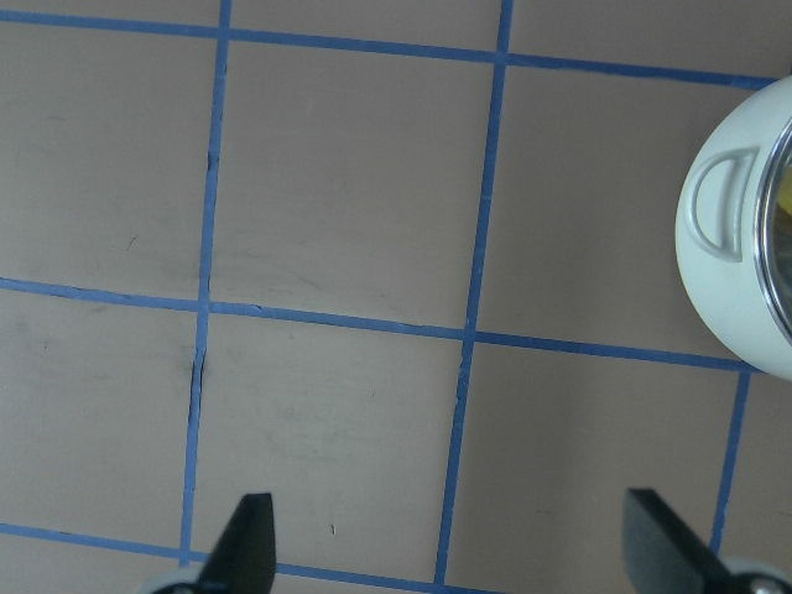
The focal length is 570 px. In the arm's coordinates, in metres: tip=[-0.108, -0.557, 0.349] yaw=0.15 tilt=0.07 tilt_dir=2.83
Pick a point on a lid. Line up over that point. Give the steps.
Lid: at (774, 238)
Where the gripper would land: (438, 334)
Error right in the picture ≈ 0.209 m
Error up in the picture ≈ 0.078 m
Picture right, in the arm's axes = (cos(yaw), sin(yaw)) = (cos(0.15), sin(0.15)) = (0.989, 0.149)
Picture up, in the arm's axes = (-sin(yaw), cos(yaw)) = (-0.149, 0.989)
Move = error right × picture right + error up × picture up = 0.209 × (0.989, 0.149) + 0.078 × (-0.149, 0.989) = (0.195, 0.108) m
Goal = tip + move = (-0.108, -0.557) + (0.195, 0.108) = (0.087, -0.449) m
Distance to move = √(0.195² + 0.108²) = 0.223 m
Lined up already (within 0.02 m)? 0.223 ≥ 0.02, so no
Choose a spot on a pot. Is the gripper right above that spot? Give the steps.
Pot: at (735, 201)
Where the gripper would land: (438, 334)
Error right in the picture ≈ 0.192 m
Error up in the picture ≈ 0.102 m
Picture right, in the arm's axes = (cos(yaw), sin(yaw)) = (cos(0.15), sin(0.15)) = (0.989, 0.149)
Picture up, in the arm's axes = (-sin(yaw), cos(yaw)) = (-0.149, 0.989)
Move = error right × picture right + error up × picture up = 0.192 × (0.989, 0.149) + 0.102 × (-0.149, 0.989) = (0.175, 0.129) m
Goal = tip + move = (-0.108, -0.557) + (0.175, 0.129) = (0.067, -0.428) m
Distance to move = √(0.175² + 0.129²) = 0.217 m
Lined up (within 0.02 m)? 0.217 ≥ 0.02, so no
